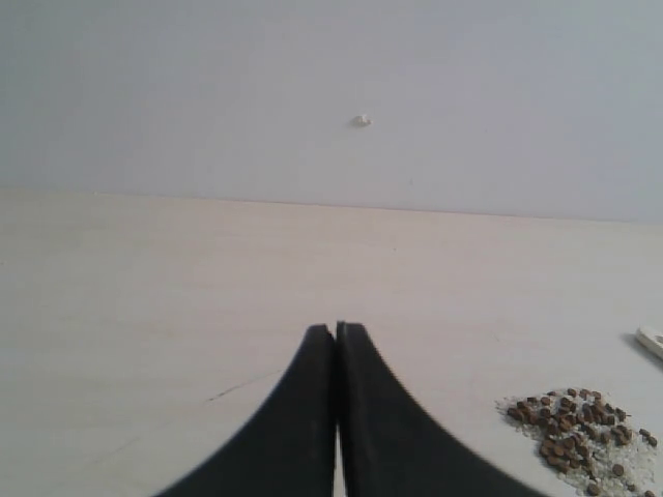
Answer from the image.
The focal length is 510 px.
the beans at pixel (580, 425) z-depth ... 40.1 cm
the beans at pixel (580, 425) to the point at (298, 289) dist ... 27.7 cm
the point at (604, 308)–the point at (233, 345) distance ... 40.8 cm
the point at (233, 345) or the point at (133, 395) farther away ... the point at (233, 345)
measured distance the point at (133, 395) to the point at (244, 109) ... 39.9 cm
